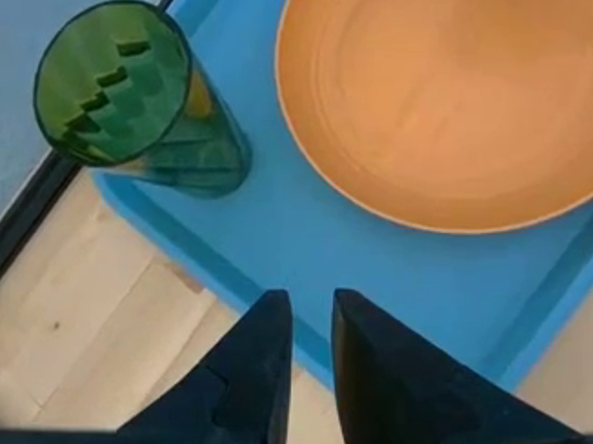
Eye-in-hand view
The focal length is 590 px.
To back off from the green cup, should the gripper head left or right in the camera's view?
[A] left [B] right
[B]
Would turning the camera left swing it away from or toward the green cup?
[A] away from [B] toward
[B]
